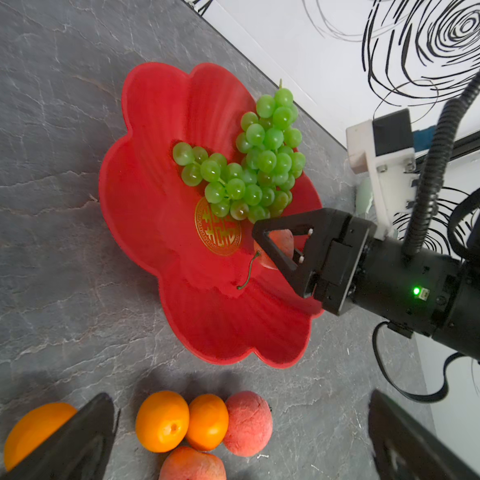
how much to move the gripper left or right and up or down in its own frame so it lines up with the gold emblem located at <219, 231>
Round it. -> It's 0.02 m to the left and 0.02 m down.
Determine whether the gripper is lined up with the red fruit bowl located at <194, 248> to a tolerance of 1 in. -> no
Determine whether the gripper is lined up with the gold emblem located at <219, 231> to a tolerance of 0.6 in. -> no
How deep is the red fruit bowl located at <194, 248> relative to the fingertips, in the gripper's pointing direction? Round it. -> 0.16 m in the pointing direction.
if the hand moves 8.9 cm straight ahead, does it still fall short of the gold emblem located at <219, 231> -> yes
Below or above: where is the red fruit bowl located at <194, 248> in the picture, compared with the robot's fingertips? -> The red fruit bowl located at <194, 248> appears above the robot's fingertips in the picture.
